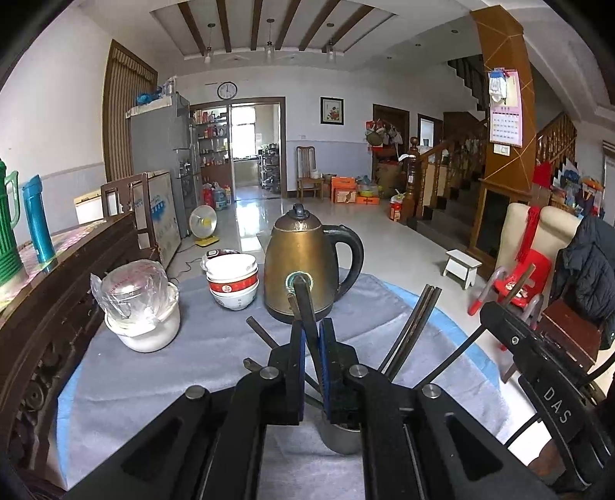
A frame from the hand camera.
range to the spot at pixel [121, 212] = 1166 mm
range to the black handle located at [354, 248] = 489 mm
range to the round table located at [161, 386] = 305 mm
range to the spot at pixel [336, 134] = 4273 mm
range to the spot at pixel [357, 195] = 4145 mm
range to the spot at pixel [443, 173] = 2781 mm
